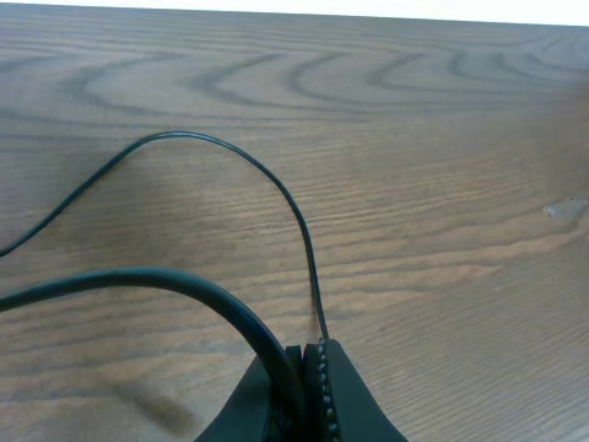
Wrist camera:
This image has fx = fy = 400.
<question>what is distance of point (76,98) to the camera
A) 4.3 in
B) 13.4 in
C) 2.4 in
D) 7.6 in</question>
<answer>B</answer>
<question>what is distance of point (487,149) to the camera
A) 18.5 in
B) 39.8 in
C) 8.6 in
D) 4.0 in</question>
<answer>A</answer>
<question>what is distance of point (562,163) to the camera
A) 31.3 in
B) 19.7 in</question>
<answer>B</answer>
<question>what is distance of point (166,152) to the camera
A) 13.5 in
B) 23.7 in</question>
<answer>A</answer>
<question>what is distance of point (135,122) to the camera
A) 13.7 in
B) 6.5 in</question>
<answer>A</answer>
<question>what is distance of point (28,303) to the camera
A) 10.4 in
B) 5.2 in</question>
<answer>A</answer>
